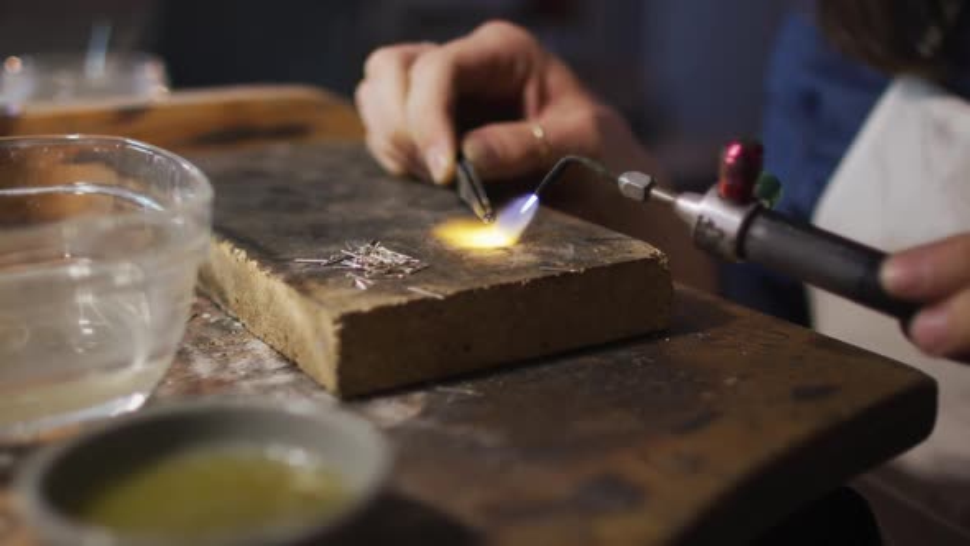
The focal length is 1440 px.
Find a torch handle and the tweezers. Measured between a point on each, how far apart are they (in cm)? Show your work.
Torch handle: at (821, 260), depth ≈ 50.8 cm
Tweezers: at (474, 191), depth ≈ 64.0 cm
Offset in the image plane ≈ 12.7 cm
Depth offset = 64.0 − 50.8 = 13.2 cm
Distance = √(offset in the image plane² + depth offset²) = √(12.7² + 13.2²) = 18.3 cm
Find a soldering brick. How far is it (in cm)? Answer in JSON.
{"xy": [426, 301], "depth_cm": 51.9}
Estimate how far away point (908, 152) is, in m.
0.750
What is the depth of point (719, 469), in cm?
46.9
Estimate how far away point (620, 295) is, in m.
0.558
